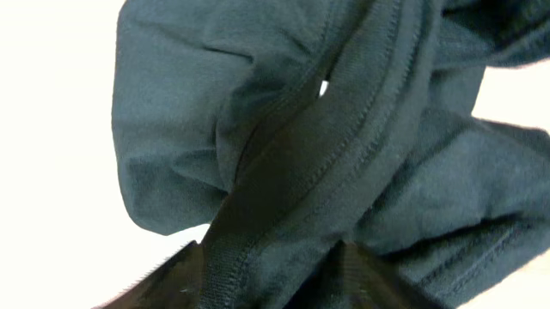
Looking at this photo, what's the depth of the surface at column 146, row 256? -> 211mm
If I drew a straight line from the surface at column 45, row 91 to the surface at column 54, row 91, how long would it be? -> 6mm
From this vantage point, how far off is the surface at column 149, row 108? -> 141mm
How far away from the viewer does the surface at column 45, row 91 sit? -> 192mm
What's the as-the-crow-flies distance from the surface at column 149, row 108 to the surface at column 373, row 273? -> 125mm
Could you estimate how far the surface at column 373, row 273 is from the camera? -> 68mm
